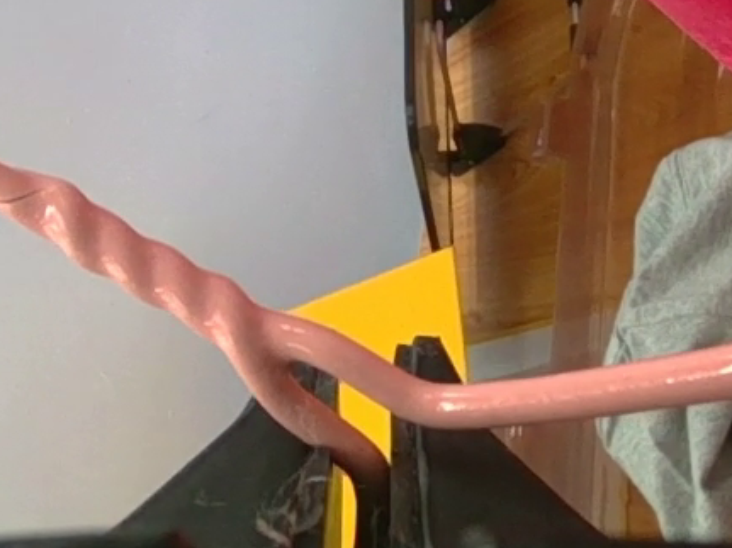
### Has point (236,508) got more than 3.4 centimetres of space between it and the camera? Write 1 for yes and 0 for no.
1

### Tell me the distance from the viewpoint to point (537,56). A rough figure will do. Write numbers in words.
eighty-five centimetres

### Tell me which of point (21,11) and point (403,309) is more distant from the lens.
point (21,11)

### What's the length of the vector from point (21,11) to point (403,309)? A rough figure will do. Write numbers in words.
forty-five centimetres

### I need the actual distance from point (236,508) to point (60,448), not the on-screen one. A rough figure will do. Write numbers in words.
eighty-six centimetres

